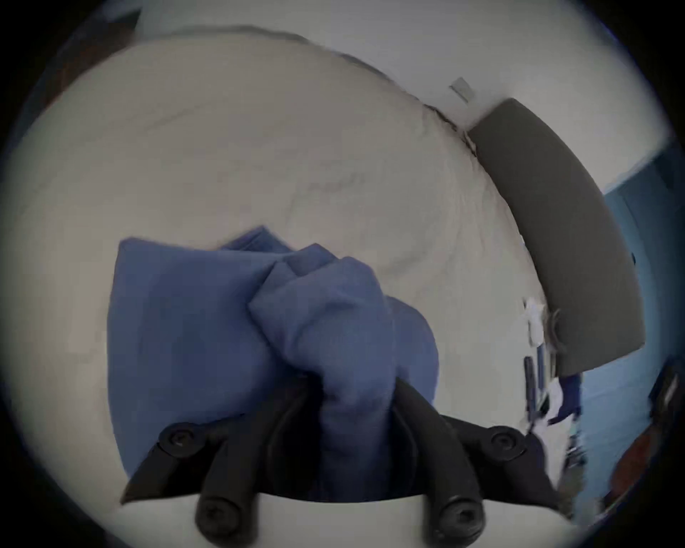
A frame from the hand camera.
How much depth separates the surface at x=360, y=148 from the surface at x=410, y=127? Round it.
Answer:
~6 inches.
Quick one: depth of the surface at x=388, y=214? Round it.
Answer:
~8 inches.
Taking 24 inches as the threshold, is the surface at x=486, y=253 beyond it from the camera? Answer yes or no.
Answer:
No.
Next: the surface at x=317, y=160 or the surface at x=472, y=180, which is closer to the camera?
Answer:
The surface at x=317, y=160.
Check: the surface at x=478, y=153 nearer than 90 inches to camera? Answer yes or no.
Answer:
Yes.
